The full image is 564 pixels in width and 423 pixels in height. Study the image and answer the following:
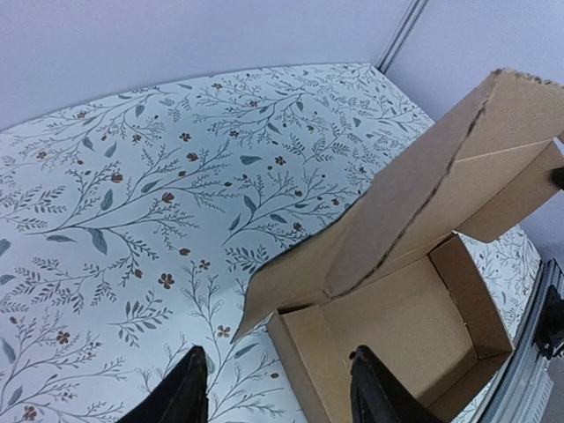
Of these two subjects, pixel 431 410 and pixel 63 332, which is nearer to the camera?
pixel 63 332

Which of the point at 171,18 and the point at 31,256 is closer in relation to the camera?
the point at 31,256

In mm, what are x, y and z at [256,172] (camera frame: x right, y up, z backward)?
(-31, 48, -413)

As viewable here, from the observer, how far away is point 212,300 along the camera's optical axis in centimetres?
29.8

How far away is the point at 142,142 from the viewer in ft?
1.261

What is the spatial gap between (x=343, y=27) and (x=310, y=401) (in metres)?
0.703

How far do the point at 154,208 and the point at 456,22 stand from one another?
2.648 ft

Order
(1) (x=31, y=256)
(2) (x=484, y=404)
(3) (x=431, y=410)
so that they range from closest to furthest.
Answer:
1. (1) (x=31, y=256)
2. (3) (x=431, y=410)
3. (2) (x=484, y=404)

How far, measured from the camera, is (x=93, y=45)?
0.333 meters

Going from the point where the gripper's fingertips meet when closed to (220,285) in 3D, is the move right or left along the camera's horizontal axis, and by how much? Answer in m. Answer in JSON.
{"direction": "left", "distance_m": 0.063}

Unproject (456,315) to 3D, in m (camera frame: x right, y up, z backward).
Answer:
(0.259, -0.159, -0.367)

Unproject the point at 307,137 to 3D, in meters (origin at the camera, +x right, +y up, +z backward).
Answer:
(0.046, 0.116, -0.487)

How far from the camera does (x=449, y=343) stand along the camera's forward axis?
340 millimetres

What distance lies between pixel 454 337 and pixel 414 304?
0.087 metres

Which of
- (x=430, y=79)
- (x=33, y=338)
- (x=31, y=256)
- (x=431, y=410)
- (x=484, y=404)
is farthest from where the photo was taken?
(x=430, y=79)

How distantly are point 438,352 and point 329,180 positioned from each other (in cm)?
29.5

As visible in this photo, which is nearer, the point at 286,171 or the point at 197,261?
the point at 197,261

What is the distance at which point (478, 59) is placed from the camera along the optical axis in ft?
1.900

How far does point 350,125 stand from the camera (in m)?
0.547

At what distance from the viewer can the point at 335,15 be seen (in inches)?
21.80

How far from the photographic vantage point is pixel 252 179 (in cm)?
40.3

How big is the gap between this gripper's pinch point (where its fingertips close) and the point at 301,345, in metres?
0.165

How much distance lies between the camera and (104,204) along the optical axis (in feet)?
1.039

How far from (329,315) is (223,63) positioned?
466 millimetres

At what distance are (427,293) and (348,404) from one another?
0.218 m

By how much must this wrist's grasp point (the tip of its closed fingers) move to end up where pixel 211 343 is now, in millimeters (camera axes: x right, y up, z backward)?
(-67, -83, -181)

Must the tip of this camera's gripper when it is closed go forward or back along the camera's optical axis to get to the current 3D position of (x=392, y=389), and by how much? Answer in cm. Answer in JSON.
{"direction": "back", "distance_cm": 2.8}
